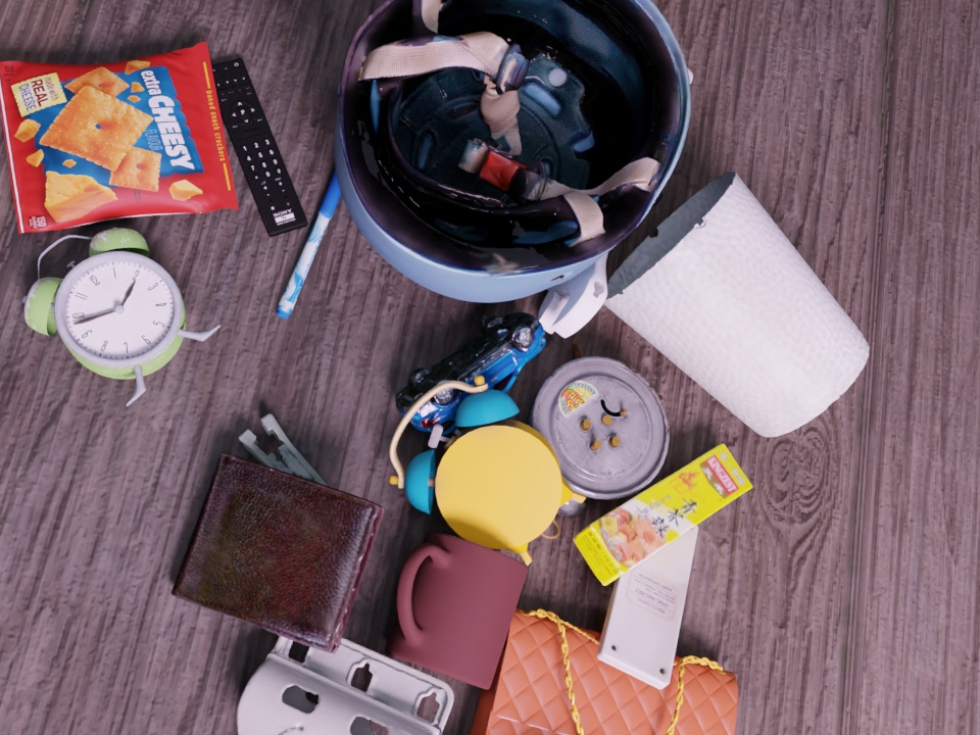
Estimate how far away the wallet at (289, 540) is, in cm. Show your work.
Endpoints: (195, 525), (359, 583)
True size ≈ 11.2 cm
Apparent size = √((359 − 195)² + (583 − 525)²) = 174 px
Focal length ≈ 940 px
Distance from the camera = focal length × true size / apparent size = 940 × 11.2 / 174 = 60.5 cm
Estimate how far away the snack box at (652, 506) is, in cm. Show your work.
Endpoints: (586, 562), (737, 462)
True size ≈ 13.1 cm
Apparent size = √((737 − 586)² + (562 − 462)²) = 181 px
Distance from the camera = focal length × true size / apparent size = 940 × 13.1 / 181 = 68.0 cm
